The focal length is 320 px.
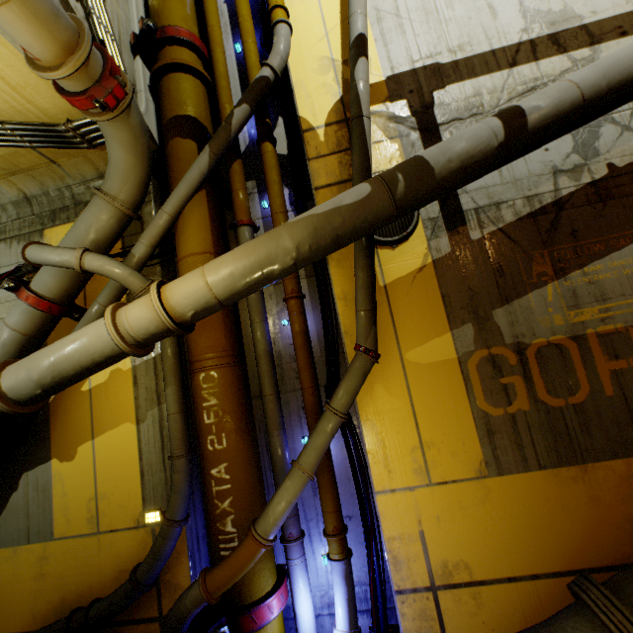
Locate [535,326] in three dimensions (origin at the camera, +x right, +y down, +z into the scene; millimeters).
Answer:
(2639, 125, 3812)

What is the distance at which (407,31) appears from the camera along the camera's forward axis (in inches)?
183

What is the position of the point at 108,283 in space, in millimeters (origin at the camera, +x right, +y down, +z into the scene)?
(-2801, -446, 4258)

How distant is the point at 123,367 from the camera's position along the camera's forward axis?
4.46 m

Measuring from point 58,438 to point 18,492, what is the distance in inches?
35.4

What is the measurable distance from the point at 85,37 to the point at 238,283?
2574 mm

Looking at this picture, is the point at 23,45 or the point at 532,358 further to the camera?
the point at 532,358

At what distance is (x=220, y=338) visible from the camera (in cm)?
412

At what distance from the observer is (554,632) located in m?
2.59

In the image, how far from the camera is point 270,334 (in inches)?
185

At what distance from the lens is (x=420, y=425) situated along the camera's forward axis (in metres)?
3.82

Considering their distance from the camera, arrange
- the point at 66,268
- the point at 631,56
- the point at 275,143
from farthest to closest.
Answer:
1. the point at 275,143
2. the point at 66,268
3. the point at 631,56

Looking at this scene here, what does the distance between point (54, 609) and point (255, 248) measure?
5.32m

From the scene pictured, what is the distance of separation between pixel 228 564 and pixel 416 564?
6.86 feet

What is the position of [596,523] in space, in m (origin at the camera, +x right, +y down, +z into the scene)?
(3.04, 2.25, 3.43)

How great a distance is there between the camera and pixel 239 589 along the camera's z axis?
3576mm

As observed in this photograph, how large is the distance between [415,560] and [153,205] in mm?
5867

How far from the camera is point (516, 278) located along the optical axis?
3926 mm

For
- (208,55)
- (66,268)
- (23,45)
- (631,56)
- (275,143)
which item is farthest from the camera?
(208,55)

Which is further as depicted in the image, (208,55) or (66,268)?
(208,55)

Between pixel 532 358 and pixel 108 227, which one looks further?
pixel 108 227

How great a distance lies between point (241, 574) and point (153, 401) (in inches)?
92.3

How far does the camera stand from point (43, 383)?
10.8 ft
